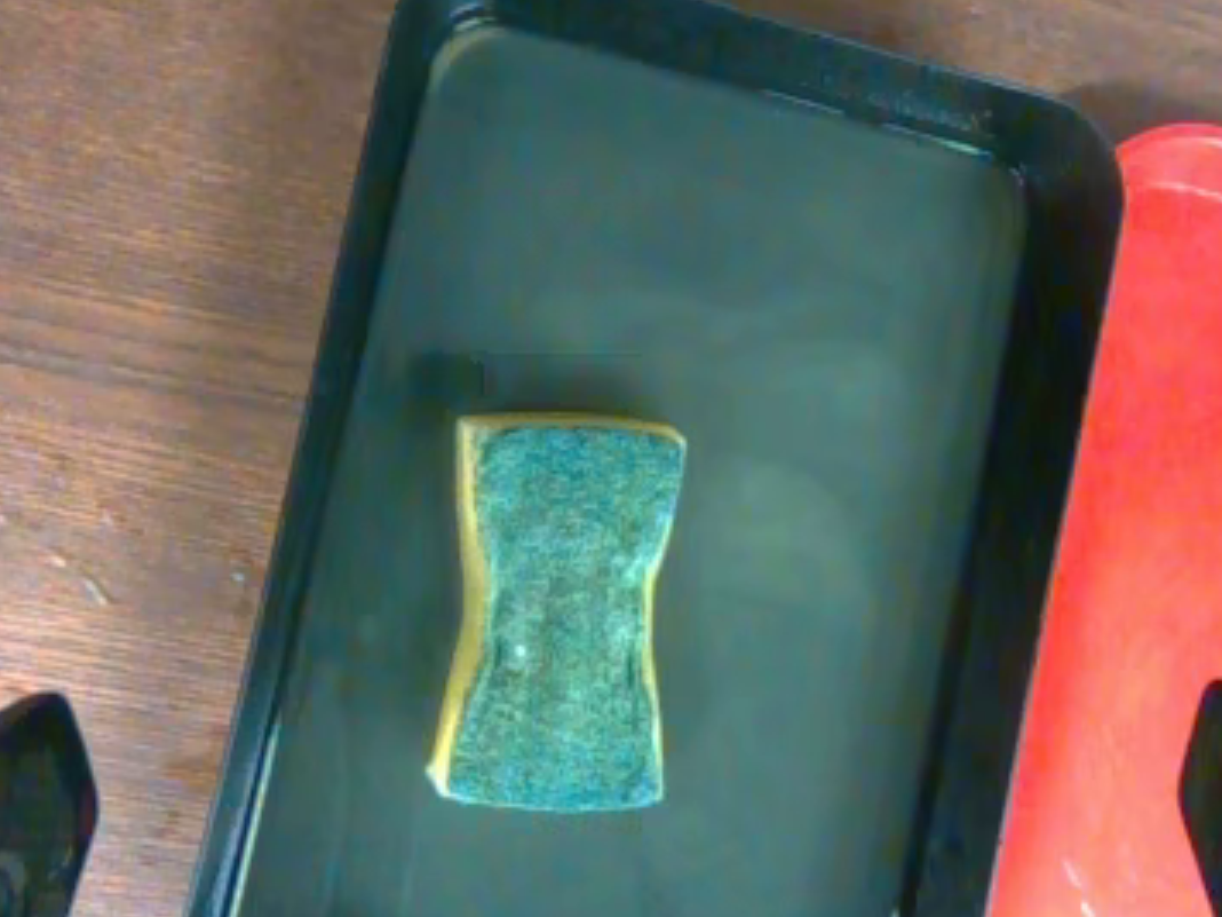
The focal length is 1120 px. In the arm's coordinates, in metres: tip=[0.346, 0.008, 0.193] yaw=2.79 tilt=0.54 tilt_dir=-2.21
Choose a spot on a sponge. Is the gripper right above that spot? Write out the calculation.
Sponge: at (568, 475)
Where the gripper would land: (513, 540)
Error right in the image ≈ 0.013 m
Error up in the image ≈ 0.016 m
Image right, in the arm's axes = (cos(yaw), sin(yaw)) = (cos(2.79), sin(2.79)) = (-0.939, 0.344)
Image up, in the arm's axes = (-sin(yaw), cos(yaw)) = (-0.344, -0.939)
Move = error right × image right + error up × image up = 0.013 × (-0.939, 0.344) + 0.016 × (-0.344, -0.939) = (-0.018, -0.011) m
Target = tip + move = (0.346, 0.008) + (-0.018, -0.011) = (0.328, -0.003) m
Distance to move = √((-0.018)² + (-0.011)²) = 0.021 m
Lined up (within 0.02 m)? 0.021 ≥ 0.02, so no
